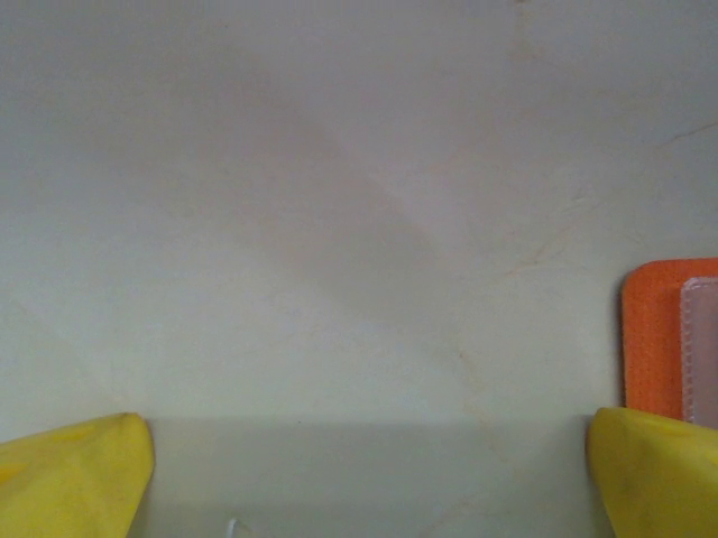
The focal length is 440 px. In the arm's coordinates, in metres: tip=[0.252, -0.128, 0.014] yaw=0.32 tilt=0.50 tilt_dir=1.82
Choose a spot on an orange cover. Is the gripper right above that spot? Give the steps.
Orange cover: at (652, 288)
Going straight down, the gripper lands at: (366, 431)
Gap right in the picture ≈ 0.061 m
Gap up in the picture ≈ 0.029 m
Picture right, in the arm's axes = (cos(yaw), sin(yaw)) = (cos(0.32), sin(0.32)) = (0.949, 0.315)
Picture up, in the arm's axes = (-sin(yaw), cos(yaw)) = (-0.315, 0.949)
Move = gap right · picture right + gap up · picture up = 0.061 · (0.949, 0.315) + 0.029 · (-0.315, 0.949) = (0.049, 0.047) m
New position = tip + move = (0.252, -0.128) + (0.049, 0.047) = (0.301, -0.081) m
Distance to move = √(0.049² + 0.047²) = 0.068 m
Lined up (within 0.02 m)? 0.068 ≥ 0.02, so no
